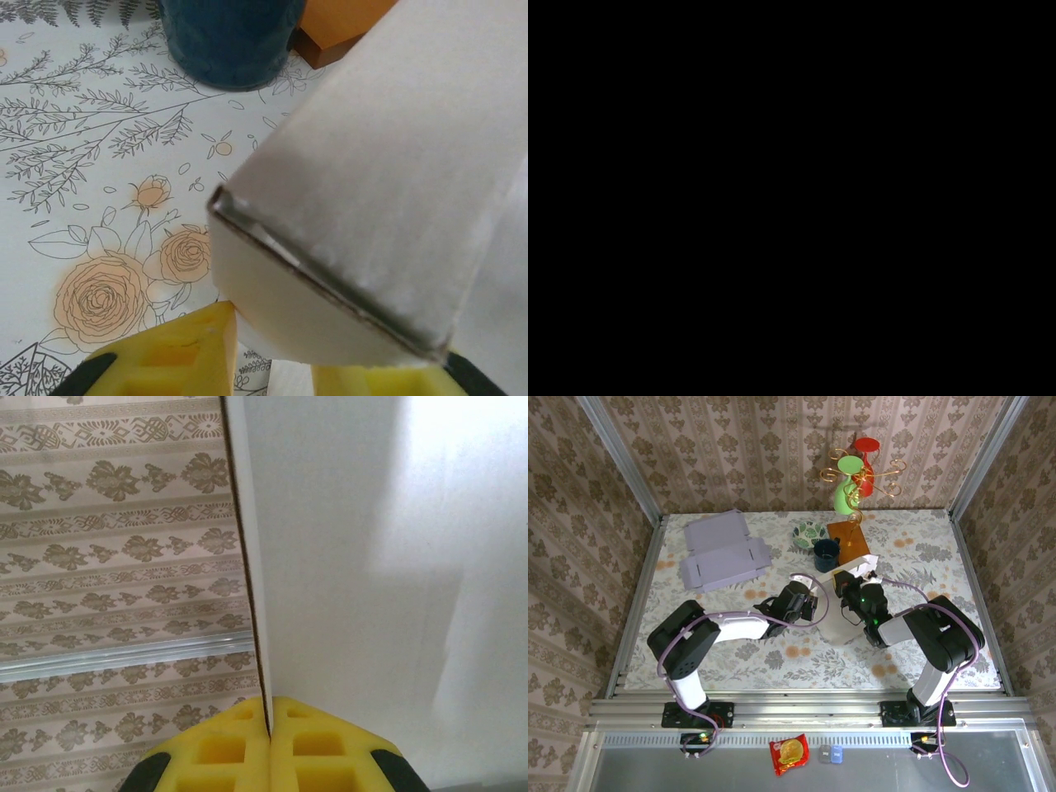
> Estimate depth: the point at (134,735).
approximately 75.0 centimetres
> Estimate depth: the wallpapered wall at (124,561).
approximately 59.7 centimetres
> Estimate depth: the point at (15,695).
approximately 80.0 centimetres
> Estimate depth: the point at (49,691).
approximately 80.5 centimetres
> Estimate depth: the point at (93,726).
approximately 75.9 centimetres
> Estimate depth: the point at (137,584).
approximately 65.5 centimetres
